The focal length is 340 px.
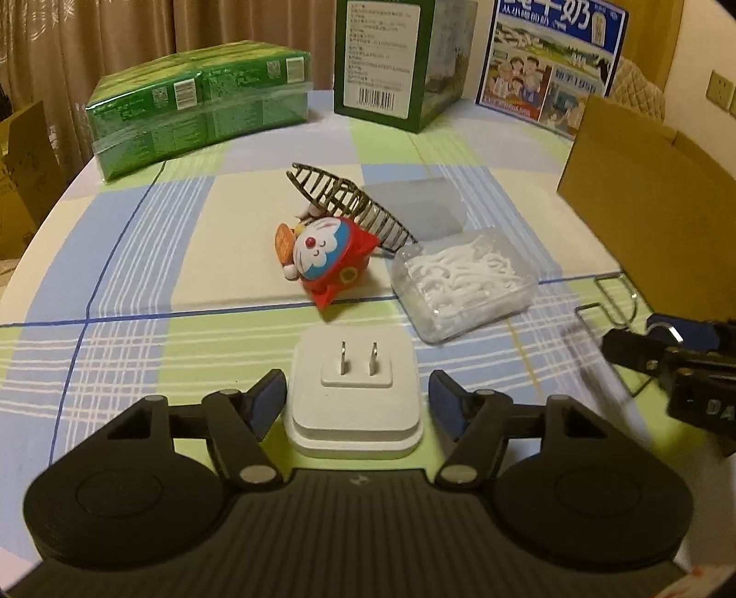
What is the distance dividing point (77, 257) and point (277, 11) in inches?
46.90

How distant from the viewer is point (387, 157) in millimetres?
340

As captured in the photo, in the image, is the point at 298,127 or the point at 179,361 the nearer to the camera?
the point at 179,361

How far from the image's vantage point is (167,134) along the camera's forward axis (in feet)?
0.97

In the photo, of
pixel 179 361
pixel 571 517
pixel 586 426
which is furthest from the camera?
pixel 179 361

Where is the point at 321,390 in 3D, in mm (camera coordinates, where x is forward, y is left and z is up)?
(144, 17, -42)

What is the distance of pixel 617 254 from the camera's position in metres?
0.26

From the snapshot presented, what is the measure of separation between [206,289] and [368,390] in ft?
0.42

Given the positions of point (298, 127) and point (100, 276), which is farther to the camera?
point (298, 127)

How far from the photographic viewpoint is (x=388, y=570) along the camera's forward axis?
38 mm

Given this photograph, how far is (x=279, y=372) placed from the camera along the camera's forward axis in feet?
0.44

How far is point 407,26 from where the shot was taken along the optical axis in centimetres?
29.6

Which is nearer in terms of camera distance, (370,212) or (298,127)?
(370,212)

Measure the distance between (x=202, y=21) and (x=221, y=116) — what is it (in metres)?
0.99

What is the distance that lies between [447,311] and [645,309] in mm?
203

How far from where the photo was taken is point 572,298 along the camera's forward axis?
22.5 centimetres

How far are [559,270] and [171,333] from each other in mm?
284

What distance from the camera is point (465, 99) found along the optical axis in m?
0.53

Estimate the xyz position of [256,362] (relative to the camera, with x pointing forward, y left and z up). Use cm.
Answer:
(17.7, 5.5, -3.8)

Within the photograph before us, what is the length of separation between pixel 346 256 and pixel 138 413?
13.0cm

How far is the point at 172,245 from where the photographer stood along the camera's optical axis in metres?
0.23

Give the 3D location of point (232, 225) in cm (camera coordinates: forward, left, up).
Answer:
(25.2, 9.9, 5.3)

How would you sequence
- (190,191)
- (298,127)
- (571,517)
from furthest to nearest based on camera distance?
(298,127) → (190,191) → (571,517)
